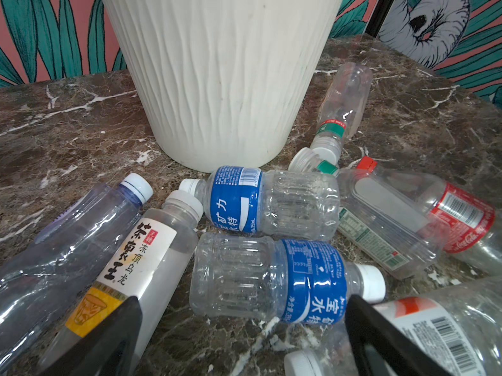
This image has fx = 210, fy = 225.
> Would it be false to say the blue-labelled bottle @ (272,281) is to the right of the bluish bottle @ (51,264) from the camera's view?
a: no
b: yes
a
> If x runs from the photo's left edge rightward, is the blue-labelled bottle @ (272,281)'s x minus the bluish bottle @ (51,264)'s x positive?
a: no
b: yes
b
